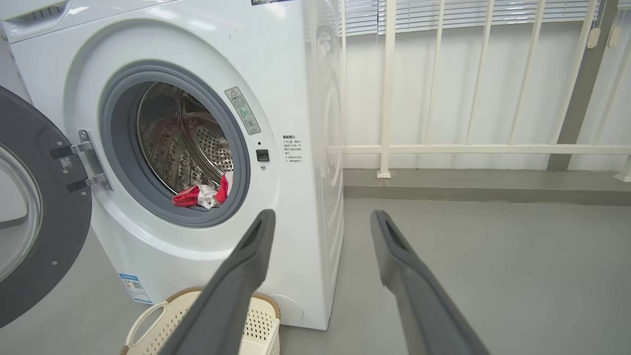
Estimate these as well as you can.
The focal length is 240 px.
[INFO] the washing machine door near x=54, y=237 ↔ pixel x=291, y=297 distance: 51.7 centimeters
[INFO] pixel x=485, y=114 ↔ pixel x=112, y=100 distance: 152.3 centimeters
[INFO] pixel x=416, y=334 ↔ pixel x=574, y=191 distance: 157.7 centimeters
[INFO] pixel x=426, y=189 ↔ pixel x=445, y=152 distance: 24.2 centimeters
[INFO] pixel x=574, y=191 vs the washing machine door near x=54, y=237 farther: pixel x=574, y=191
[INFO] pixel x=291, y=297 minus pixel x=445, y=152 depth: -71.7 centimeters
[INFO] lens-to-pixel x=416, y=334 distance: 6.1 centimeters
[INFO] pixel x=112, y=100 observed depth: 46.4 centimeters
